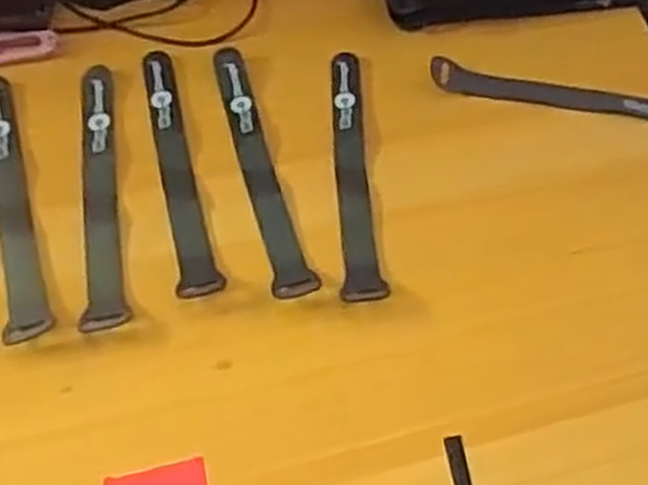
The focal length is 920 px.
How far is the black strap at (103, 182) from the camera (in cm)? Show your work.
Opposite edges: (108, 69), (105, 330)
Physical span ~ 15.4 cm
Span in pixels = sqrt((108 - 105)**2 + (330 - 69)**2) = 261 px
Depth = focal length * physical span / span in pixels = 920 * 15.4 / 261 = 54.3 cm
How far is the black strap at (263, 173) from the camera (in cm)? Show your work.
Opposite edges: (215, 52), (300, 297)
Physical span ~ 15.8 cm
Span in pixels = sqrt((300 - 215)**2 + (297 - 52)**2) = 259 px
Depth = focal length * physical span / span in pixels = 920 * 15.8 / 259 = 56.1 cm
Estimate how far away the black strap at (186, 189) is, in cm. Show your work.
Opposite edges: (165, 53), (203, 296)
Physical span ~ 14.8 cm
Span in pixels = sqrt((203 - 165)**2 + (296 - 53)**2) = 246 px
Depth = focal length * physical span / span in pixels = 920 * 14.8 / 246 = 55.3 cm
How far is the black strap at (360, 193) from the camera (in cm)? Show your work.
Opposite edges: (350, 53), (364, 302)
Physical span ~ 15.2 cm
Span in pixels = sqrt((364 - 350)**2 + (302 - 53)**2) = 249 px
Depth = focal length * physical span / span in pixels = 920 * 15.2 / 249 = 56.2 cm
